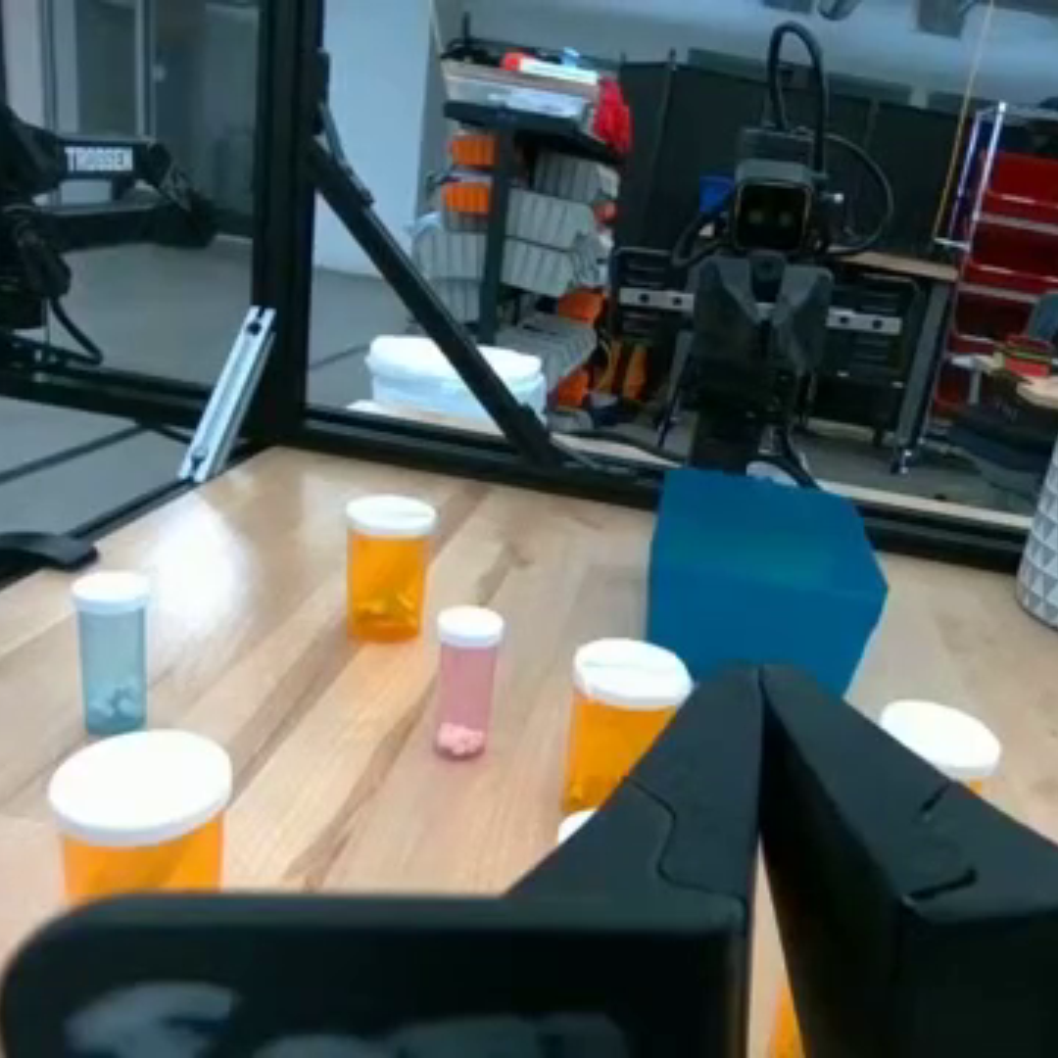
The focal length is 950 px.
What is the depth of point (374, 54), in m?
3.697
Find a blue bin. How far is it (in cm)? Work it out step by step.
Position in the image: (765, 592)
Endpoints: (651, 568), (884, 604)
Apparent size = √((884 - 651)² + (604 - 568)²) = 236 px
Physical size ≈ 11.8 cm
Distance from the camera = focal length × physical size / apparent size = 950 × 11.8 / 236 = 47.5 cm
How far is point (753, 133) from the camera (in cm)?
61.0
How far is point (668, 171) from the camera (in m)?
3.613
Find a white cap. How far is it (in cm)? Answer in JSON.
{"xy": [145, 783], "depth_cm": 25.7}
